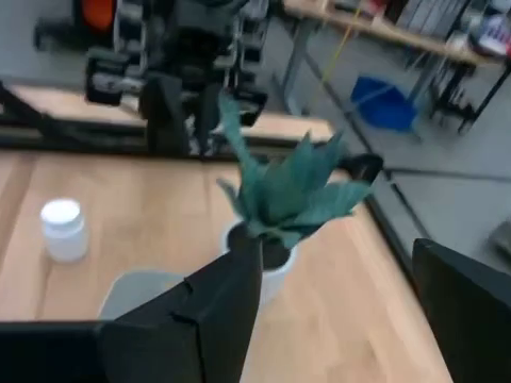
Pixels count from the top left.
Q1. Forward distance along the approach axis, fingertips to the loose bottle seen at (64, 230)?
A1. 0.234 m.

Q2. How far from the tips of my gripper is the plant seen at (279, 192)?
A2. 0.223 m.

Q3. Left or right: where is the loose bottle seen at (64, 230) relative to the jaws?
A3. Left.

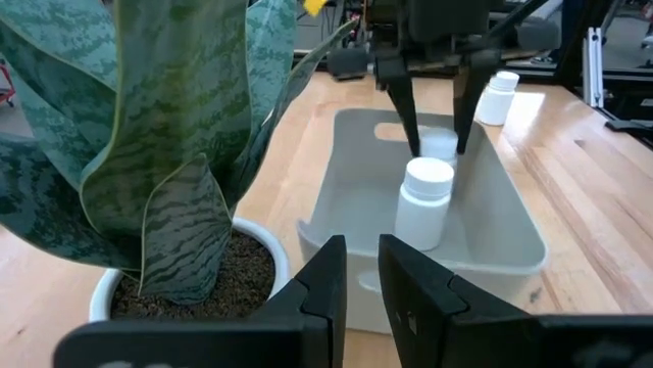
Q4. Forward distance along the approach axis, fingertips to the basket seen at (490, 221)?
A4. 0.130 m.

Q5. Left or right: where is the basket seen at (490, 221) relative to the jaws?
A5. Right.

